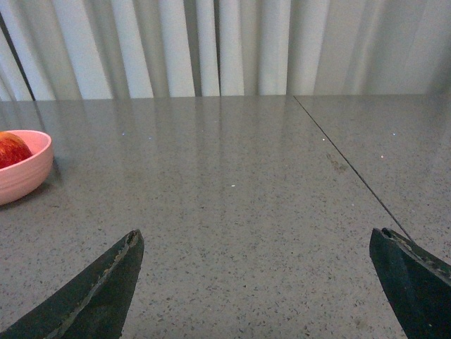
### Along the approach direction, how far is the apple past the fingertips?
about 8.5 inches

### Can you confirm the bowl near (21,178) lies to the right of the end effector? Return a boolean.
false

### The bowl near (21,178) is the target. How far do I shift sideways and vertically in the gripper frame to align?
left 9.1 inches / down 3.4 inches

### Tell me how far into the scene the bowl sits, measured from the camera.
about 11.9 inches

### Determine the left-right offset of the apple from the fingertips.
left 10.0 inches

